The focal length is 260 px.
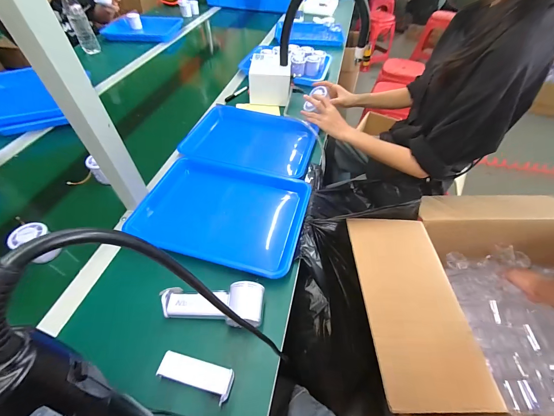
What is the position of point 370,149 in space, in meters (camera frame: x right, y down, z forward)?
(0.263, -0.165, 0.744)

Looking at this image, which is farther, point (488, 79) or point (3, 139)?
point (3, 139)

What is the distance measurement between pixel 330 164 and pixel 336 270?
0.781 m

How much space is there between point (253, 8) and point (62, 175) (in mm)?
1640

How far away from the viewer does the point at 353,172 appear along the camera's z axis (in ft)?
4.142

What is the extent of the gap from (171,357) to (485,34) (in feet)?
2.785

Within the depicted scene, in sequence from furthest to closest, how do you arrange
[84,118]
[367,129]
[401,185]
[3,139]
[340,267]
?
[367,129]
[3,139]
[401,185]
[340,267]
[84,118]

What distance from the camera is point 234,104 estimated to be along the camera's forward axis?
90.8 cm

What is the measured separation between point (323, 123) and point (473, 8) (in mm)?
427

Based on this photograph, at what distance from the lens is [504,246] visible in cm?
70.3

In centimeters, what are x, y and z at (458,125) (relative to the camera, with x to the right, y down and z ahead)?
(41.7, -18.9, 60.6)

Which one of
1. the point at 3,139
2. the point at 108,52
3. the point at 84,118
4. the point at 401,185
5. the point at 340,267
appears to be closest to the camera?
the point at 84,118

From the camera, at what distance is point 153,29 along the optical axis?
1474 millimetres

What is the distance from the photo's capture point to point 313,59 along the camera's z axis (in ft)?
3.398

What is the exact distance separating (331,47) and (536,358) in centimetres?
139.3

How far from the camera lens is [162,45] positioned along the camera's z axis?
1.297 meters

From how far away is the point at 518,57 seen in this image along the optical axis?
50.3 cm

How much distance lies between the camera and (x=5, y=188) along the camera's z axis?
26.23 inches

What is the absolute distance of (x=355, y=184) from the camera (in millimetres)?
826

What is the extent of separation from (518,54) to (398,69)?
1.660m

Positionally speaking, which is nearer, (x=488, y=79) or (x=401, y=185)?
(x=488, y=79)

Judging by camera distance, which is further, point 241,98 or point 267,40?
point 267,40

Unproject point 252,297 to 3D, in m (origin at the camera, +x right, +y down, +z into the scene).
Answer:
(-0.038, 0.140, 0.414)
